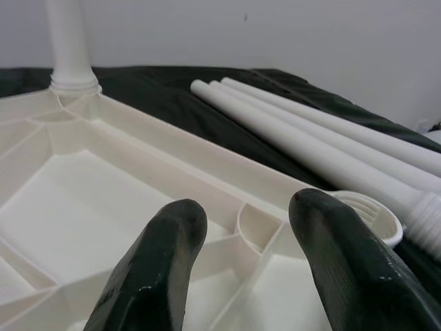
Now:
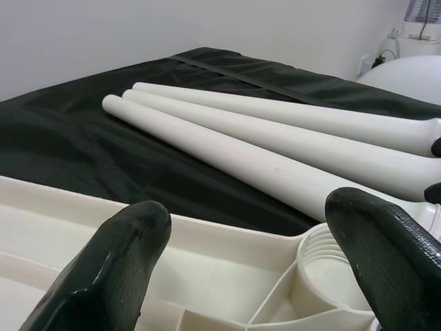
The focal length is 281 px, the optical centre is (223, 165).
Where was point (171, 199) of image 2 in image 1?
hidden
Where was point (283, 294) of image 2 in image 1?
hidden
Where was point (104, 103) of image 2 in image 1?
[192, 85]
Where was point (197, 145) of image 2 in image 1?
[263, 128]
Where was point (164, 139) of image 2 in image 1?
[237, 120]
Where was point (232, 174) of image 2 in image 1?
[285, 154]
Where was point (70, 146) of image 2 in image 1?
[167, 106]
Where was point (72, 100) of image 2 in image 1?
[169, 78]
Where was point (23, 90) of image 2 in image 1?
[133, 63]
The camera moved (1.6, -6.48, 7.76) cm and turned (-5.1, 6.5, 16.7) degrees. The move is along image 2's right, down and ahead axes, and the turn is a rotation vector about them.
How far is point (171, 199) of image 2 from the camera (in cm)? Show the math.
Same point in image 1: hidden, so can't triangulate
Depth by eye ~ 23.7 cm
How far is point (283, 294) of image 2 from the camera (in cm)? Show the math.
Same point in image 1: hidden, so can't triangulate
Depth by eye ~ 14.8 cm
